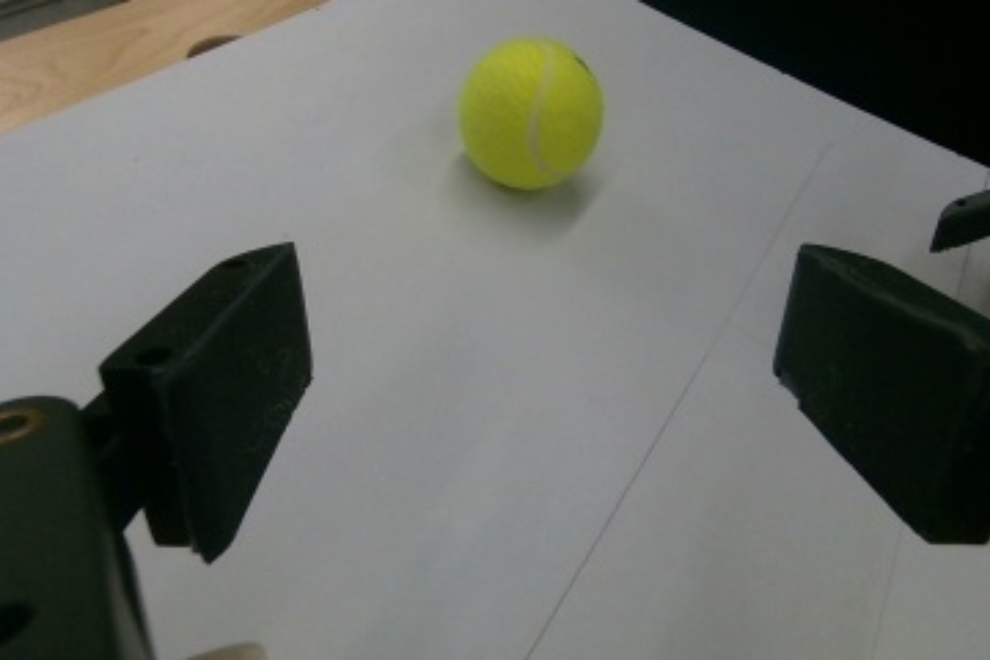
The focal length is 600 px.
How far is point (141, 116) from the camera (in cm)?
28.1
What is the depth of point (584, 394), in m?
0.23
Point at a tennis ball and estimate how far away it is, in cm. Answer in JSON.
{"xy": [532, 94], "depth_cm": 24.7}
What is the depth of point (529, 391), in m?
0.23
